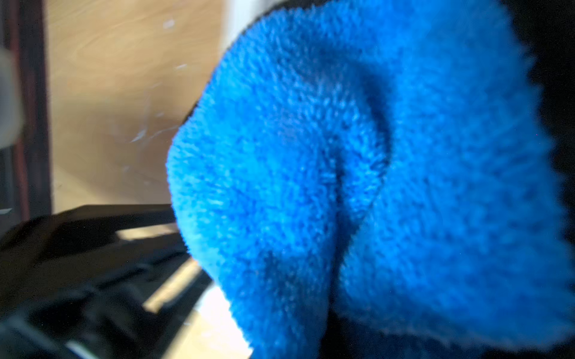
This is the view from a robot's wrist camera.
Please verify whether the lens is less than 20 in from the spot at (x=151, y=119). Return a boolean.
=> true
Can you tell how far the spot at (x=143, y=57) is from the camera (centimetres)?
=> 18.7 cm
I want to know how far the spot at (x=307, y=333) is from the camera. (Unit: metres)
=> 0.055 m
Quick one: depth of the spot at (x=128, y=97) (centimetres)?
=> 20.4 cm
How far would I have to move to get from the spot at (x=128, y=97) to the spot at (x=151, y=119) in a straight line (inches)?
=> 2.0 in
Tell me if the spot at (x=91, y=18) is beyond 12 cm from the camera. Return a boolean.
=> true
